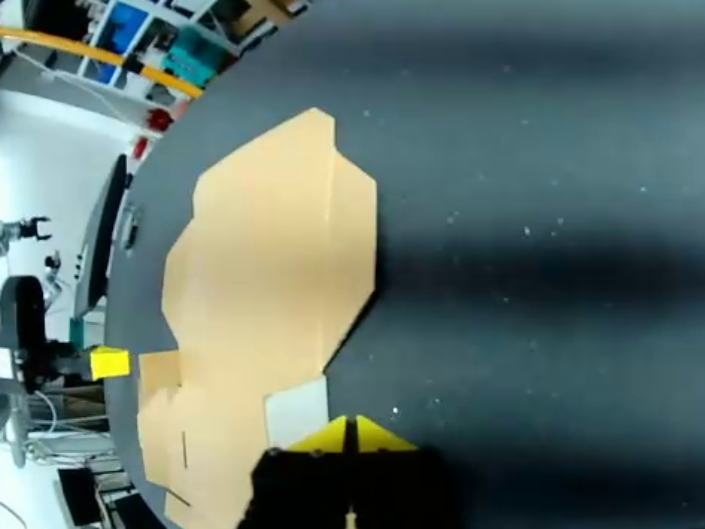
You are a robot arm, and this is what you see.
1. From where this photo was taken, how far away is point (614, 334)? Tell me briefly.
0.089 m, roughly.
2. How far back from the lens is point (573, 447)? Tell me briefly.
The depth is 0.086 m.
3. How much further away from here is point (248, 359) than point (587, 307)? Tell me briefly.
The gap is 0.107 m.
